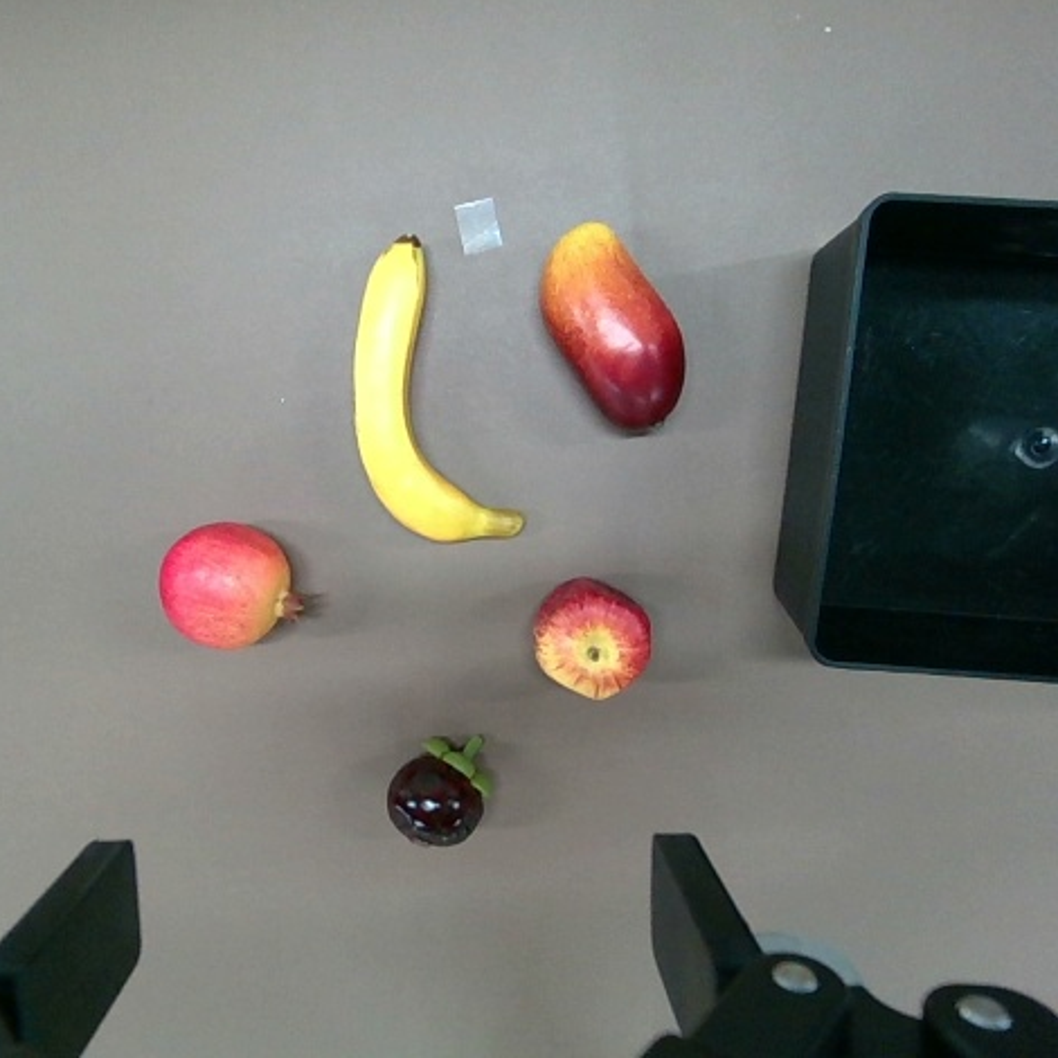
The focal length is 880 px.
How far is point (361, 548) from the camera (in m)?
0.568
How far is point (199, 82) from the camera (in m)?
0.524
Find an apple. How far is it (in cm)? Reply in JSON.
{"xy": [593, 640], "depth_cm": 50.8}
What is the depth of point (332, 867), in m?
0.609
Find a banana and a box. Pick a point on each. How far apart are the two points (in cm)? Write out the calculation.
Banana: at (392, 417), depth ≈ 52.7 cm
Box: at (818, 426), depth ≈ 47.8 cm
Gap across the image ≈ 23.7 cm
Depth gap = 52.7 − 47.8 = 4.9 cm
Distance = √(gap across the image² + depth gap²) = √(23.7² + 4.9²) = 24.2 cm
